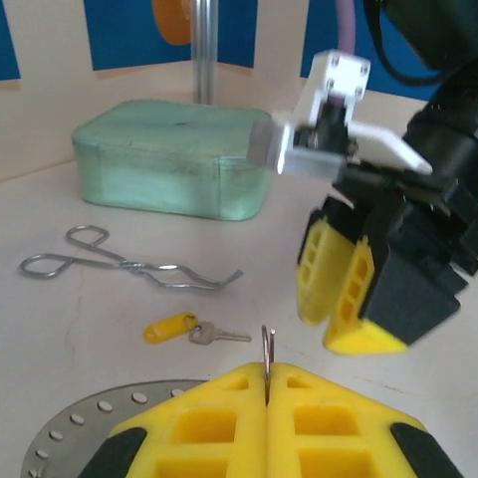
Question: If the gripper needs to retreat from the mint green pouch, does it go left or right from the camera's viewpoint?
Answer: Right

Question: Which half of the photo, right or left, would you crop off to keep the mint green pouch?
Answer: Right

